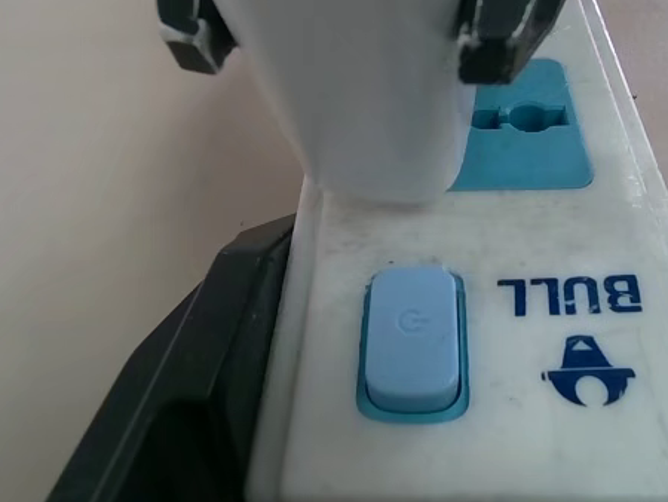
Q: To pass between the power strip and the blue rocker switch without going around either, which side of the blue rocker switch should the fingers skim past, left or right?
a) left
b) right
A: b
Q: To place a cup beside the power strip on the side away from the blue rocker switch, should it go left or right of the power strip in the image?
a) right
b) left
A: a
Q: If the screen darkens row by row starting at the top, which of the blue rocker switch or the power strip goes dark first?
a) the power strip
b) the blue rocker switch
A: a
